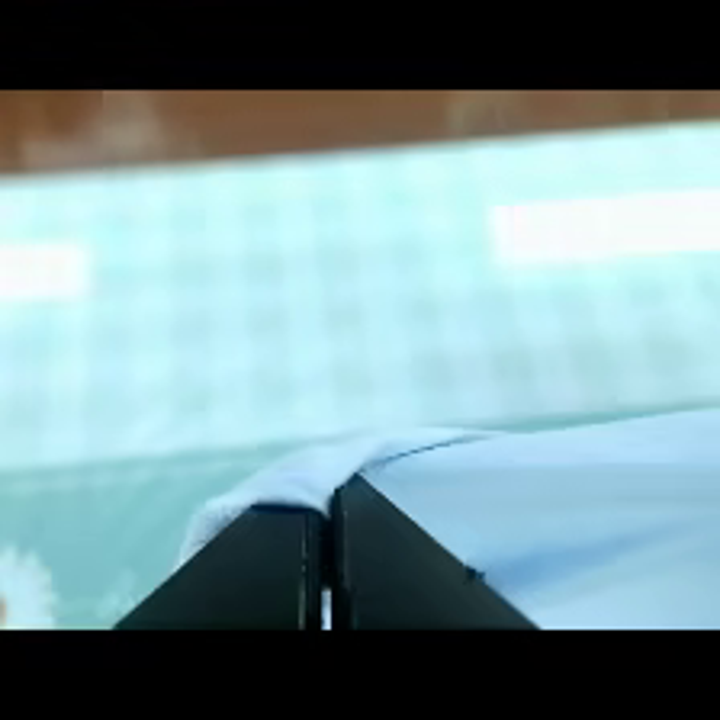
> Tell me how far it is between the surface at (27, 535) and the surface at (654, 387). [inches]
22.6
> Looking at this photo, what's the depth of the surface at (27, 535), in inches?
25.5
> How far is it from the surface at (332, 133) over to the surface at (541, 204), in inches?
9.7
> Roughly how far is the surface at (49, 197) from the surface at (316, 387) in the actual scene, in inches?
14.4
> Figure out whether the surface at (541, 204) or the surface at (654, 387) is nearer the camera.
surface at (654, 387)
